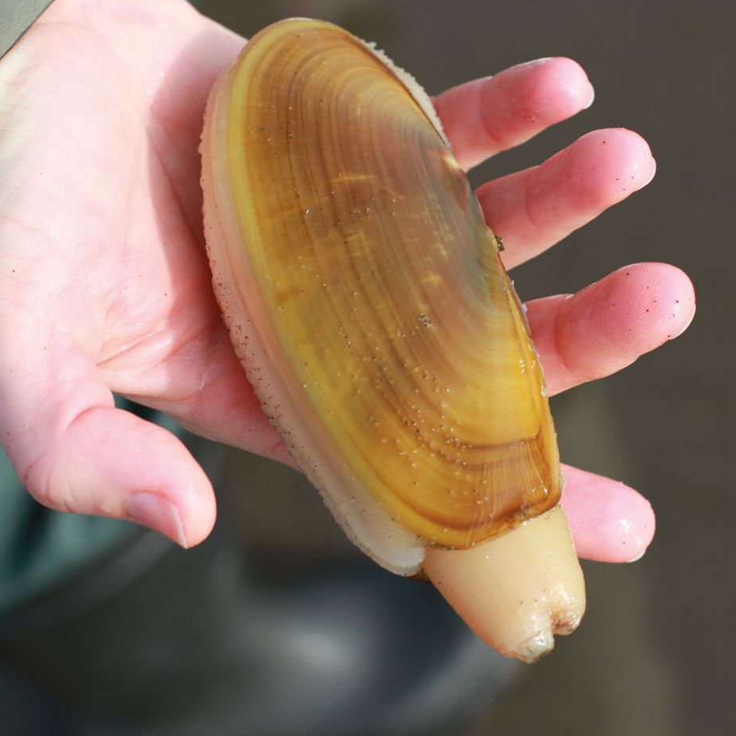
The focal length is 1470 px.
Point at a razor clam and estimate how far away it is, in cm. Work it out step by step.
Pixel: (385, 326)
Opposite edges: (257, 34), (529, 659)
Span in pixels = sqrt((529 - 257)^2 + (659 - 34)^2) = 682 px
Physical span: about 14.0 cm
Distance = focal length * physical span / span in pixels = 1470 * 14.0 / 682 = 30.2 cm
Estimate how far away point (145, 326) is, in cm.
31.1
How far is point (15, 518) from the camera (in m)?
0.382
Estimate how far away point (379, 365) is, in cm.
29.7
